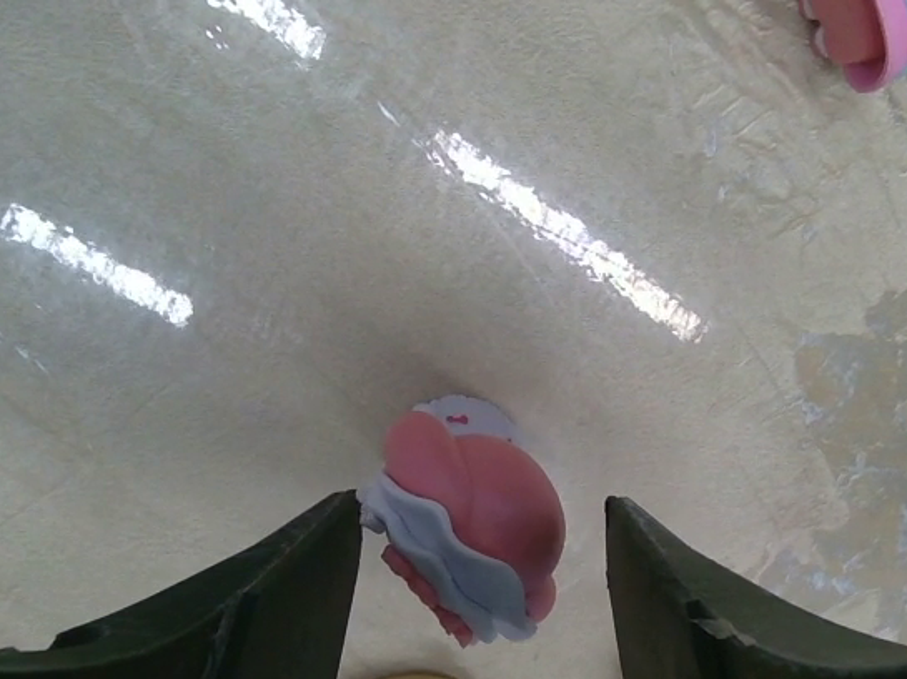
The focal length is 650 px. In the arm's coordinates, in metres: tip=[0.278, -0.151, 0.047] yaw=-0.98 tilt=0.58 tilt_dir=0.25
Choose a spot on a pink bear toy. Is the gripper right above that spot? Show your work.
Pink bear toy: at (466, 508)
Going straight down, the gripper lands at: (480, 511)
Error right in the picture ≈ -0.006 m
Error up in the picture ≈ 0.010 m
Picture right, in the arm's axes = (cos(yaw), sin(yaw)) = (cos(-0.98), sin(-0.98)) = (0.557, -0.830)
Picture up, in the arm's axes = (-sin(yaw), cos(yaw)) = (0.830, 0.557)
Move = error right × picture right + error up × picture up = -0.006 × (0.557, -0.830) + 0.010 × (0.830, 0.557) = (0.005, 0.011) m
Goal = tip + move = (0.278, -0.151) + (0.005, 0.011) = (0.283, -0.140) m
Length of the move = √(0.005² + 0.011²) = 0.012 m
Lined up (within 0.02 m)? 0.012 < 0.02, so yes
